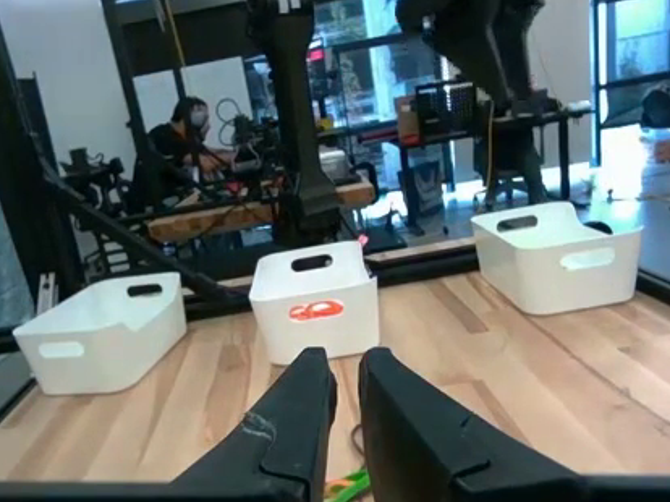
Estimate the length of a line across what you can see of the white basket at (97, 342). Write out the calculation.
Actual size ≈ 19.4 cm
Opposite edges: (36, 375), (181, 299)
Size in the image = √((181 - 36)² + (375 - 299)²) = 164 px
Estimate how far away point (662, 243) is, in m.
2.87
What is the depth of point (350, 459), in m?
0.40
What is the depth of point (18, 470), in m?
0.47
